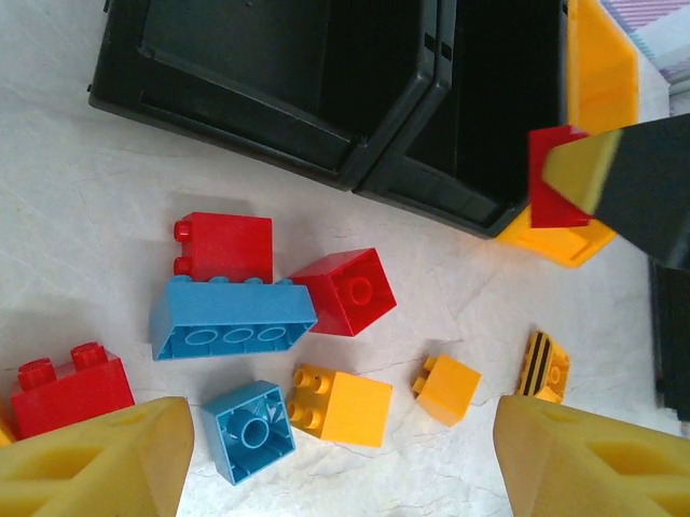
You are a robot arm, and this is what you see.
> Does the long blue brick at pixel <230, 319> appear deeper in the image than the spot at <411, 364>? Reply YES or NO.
NO
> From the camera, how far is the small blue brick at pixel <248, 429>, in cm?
Approximately 18.7 cm.
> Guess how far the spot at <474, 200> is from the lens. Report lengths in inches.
The spot at <474, 200> sits about 10.2 in away.
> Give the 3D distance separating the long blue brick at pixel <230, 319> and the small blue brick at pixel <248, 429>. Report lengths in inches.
It's about 2.2 in.
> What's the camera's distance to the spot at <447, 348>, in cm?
29.6 cm, roughly.
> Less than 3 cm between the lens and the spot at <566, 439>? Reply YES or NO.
NO
